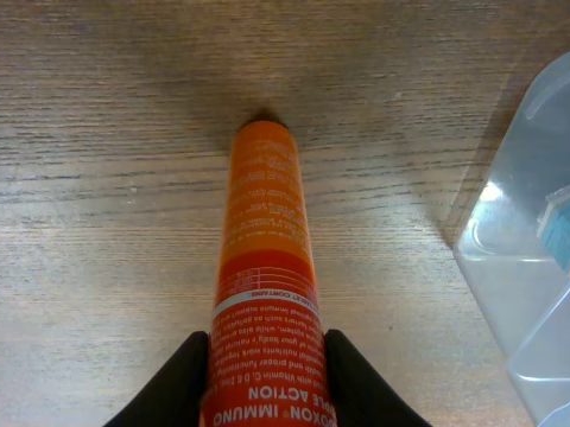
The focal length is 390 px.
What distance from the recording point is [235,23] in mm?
134

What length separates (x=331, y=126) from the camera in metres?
0.161

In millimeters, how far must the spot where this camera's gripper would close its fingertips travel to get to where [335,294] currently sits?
136

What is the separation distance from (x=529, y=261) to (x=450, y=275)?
0.043 meters

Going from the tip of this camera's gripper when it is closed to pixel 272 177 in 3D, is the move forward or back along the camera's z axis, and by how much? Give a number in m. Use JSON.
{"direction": "forward", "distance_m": 0.022}

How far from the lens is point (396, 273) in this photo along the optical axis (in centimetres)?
21.8

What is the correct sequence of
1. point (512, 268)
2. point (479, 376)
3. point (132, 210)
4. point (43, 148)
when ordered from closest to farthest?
point (43, 148) → point (132, 210) → point (512, 268) → point (479, 376)

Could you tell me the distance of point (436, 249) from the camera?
0.208 meters

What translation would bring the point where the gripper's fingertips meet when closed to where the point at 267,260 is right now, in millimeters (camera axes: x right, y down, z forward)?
(0, -23, -5)

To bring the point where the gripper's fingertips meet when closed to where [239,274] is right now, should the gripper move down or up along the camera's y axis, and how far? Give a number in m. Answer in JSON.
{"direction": "up", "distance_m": 0.020}

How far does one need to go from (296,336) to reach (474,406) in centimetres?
33.2

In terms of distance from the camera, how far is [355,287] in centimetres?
22.4

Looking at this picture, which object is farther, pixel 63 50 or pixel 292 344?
pixel 63 50

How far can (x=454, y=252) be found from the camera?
0.210 meters

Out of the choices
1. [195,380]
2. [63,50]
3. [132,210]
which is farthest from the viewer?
[132,210]

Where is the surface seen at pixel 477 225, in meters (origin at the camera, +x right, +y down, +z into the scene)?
(0.098, 0.006, 0.199)

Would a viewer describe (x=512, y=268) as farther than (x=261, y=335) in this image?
Yes

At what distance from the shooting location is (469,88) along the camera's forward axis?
0.154m

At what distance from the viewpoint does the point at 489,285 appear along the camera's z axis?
9.06 inches

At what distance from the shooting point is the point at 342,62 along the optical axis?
0.144 m

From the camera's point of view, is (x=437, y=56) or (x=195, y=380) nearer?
(x=195, y=380)

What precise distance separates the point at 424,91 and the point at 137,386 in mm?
270

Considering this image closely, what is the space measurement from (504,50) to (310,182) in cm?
9.0

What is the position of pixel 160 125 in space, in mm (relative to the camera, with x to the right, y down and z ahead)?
(-51, -36, 156)

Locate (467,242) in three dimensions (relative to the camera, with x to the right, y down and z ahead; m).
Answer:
(0.096, 0.015, 0.206)

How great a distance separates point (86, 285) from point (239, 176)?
0.139m
